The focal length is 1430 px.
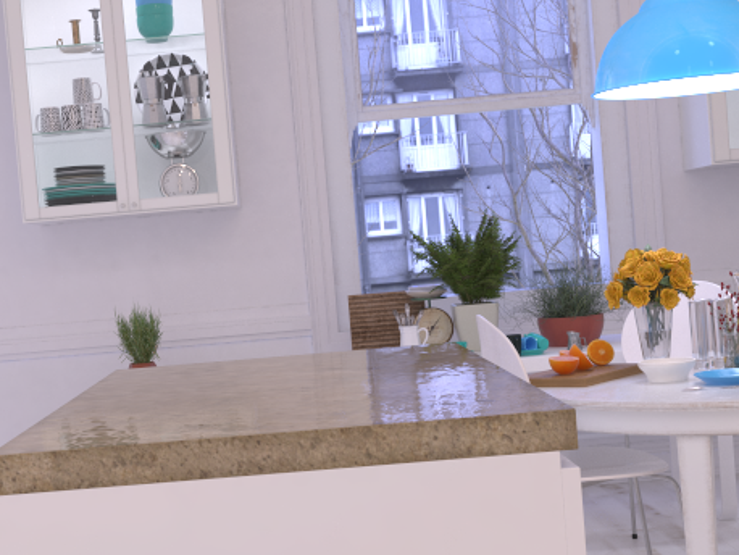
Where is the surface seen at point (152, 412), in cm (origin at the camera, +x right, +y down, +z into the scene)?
(-29, 18, 189)

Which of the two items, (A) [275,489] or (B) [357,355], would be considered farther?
(B) [357,355]

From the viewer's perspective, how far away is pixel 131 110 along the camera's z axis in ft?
17.7

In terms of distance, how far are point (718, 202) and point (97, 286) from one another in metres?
2.55

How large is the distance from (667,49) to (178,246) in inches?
98.8

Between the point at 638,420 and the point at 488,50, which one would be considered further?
the point at 488,50

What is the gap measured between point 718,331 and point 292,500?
2.59 metres

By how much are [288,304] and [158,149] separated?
87 cm

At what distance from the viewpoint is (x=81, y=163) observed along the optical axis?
539cm

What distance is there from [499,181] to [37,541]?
7816mm

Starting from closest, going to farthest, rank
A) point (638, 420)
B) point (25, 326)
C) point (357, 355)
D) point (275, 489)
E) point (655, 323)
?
point (275, 489) < point (357, 355) < point (638, 420) < point (655, 323) < point (25, 326)

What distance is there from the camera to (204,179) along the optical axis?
5.41m

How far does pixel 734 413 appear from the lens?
10.7 feet

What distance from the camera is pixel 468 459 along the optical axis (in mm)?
1585

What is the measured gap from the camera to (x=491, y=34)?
6.01 m

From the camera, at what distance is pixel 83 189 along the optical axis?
212 inches

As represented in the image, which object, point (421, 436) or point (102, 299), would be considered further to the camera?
point (102, 299)

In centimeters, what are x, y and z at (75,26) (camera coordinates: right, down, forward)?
(-111, -95, 537)

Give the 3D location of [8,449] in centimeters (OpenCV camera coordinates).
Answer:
(-41, 20, 160)

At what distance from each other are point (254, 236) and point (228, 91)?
0.66 metres

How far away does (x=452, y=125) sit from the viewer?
9207mm

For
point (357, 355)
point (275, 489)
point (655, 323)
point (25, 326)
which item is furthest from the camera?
point (25, 326)

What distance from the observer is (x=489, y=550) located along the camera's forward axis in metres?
1.59
